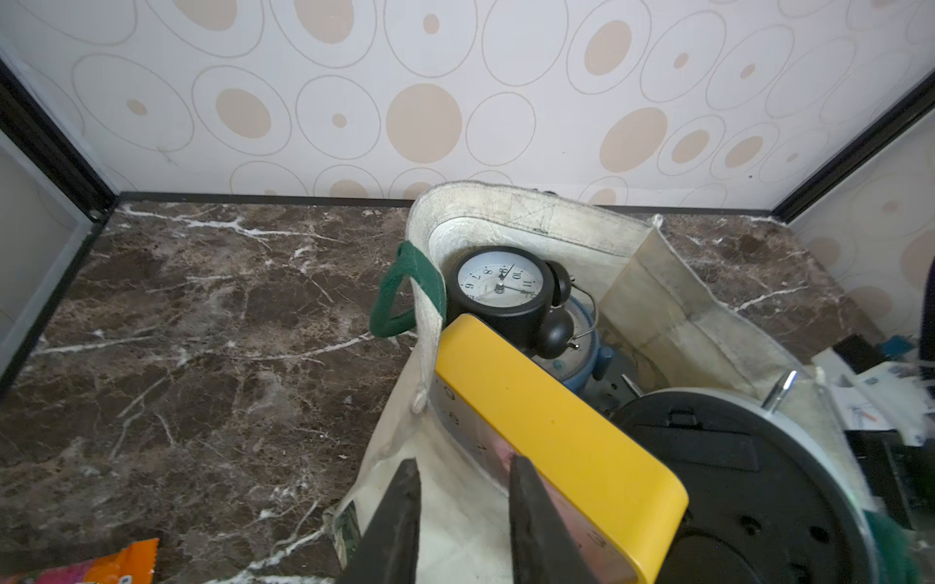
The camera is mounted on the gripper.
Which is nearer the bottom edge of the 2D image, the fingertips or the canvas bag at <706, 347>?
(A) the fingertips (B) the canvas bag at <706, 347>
A
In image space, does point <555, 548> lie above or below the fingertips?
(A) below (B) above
A
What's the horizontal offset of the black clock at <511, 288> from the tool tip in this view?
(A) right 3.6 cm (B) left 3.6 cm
A
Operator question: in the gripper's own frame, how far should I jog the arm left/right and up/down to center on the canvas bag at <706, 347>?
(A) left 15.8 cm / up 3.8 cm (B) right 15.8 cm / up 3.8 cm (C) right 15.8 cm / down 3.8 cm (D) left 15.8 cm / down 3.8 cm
C
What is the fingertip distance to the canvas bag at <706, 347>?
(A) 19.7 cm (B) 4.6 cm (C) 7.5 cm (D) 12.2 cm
A
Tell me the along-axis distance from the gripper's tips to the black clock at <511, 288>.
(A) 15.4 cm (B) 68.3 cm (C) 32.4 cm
A
